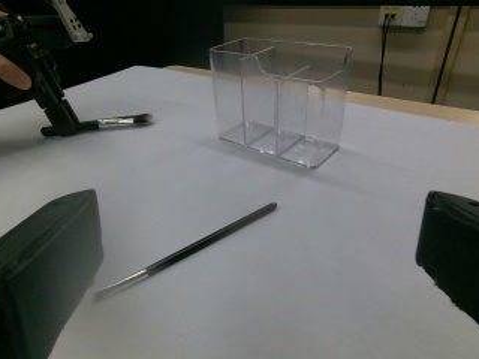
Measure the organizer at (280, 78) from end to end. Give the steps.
True span ≈ 13.1 cm
Edges: (215, 96), (343, 108)
Span in the image = √((343 - 215)² + (108 - 96)²) = 129 px
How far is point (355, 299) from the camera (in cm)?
19.1
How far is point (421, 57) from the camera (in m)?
1.299
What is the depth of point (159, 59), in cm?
116.2
